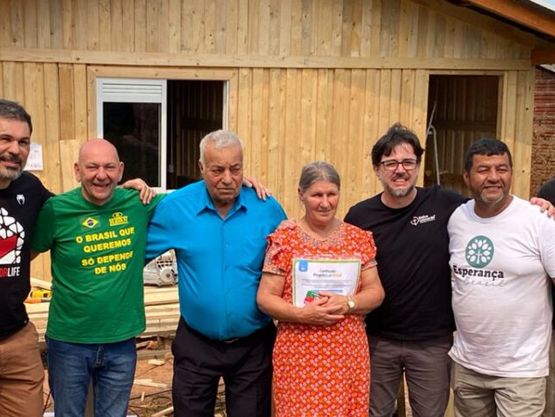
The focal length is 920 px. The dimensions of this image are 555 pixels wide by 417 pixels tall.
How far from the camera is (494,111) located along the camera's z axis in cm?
1206

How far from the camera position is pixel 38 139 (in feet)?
25.4

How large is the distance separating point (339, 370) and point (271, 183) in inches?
180

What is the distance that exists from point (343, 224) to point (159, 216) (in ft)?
2.90

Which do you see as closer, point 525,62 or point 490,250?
point 490,250

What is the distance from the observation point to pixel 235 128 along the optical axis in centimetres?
859

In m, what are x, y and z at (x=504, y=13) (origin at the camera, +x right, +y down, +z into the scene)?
(2.11, -1.82, 8.92)

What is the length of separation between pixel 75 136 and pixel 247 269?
4.00m

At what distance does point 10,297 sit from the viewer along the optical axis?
155 inches

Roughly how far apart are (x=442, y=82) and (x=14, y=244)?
997 cm

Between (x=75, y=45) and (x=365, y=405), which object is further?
(x=75, y=45)

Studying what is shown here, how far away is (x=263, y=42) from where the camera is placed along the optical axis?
866 centimetres

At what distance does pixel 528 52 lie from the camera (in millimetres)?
9583

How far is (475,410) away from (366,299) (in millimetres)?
760

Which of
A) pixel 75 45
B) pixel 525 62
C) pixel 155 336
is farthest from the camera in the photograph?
pixel 525 62

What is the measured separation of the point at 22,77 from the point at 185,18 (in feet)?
5.21

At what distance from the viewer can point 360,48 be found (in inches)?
355

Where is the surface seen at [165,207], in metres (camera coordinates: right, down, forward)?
(-0.54, -0.01, 4.40)

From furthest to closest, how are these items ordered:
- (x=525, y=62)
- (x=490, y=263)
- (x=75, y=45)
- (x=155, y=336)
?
1. (x=525, y=62)
2. (x=75, y=45)
3. (x=155, y=336)
4. (x=490, y=263)

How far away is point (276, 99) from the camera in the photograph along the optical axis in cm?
874

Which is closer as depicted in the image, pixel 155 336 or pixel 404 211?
pixel 404 211

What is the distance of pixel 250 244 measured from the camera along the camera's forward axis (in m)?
4.38

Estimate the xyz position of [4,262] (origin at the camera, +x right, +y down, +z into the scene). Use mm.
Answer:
(-1188, 232, 3913)
